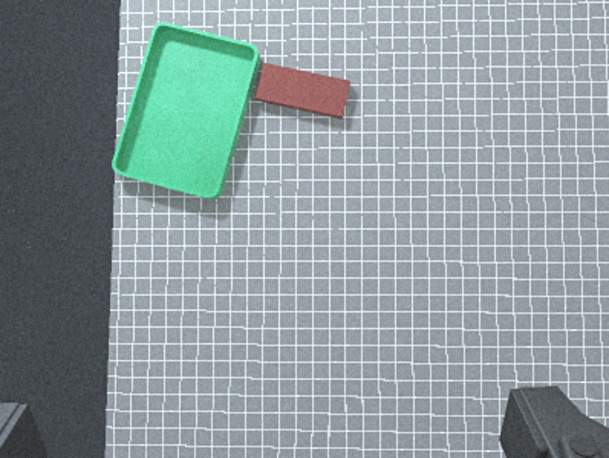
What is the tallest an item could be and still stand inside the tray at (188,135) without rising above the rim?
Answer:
Roughly 1 cm
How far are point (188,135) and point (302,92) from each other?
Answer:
Roughly 10 cm
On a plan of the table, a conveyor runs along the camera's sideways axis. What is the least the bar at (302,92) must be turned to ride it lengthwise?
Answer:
Roughly 13°
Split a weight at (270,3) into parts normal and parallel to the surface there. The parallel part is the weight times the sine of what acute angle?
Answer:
Roughly 0°
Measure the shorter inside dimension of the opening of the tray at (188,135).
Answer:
Roughly 9 cm
